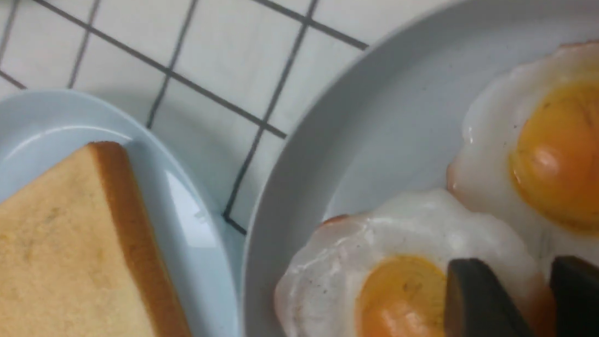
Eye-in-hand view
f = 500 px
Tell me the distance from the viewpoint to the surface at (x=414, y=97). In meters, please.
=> roughly 0.157 m
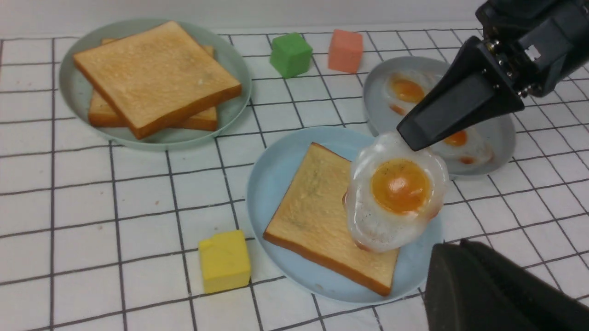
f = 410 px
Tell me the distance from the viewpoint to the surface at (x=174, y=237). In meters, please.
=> roughly 0.362 m
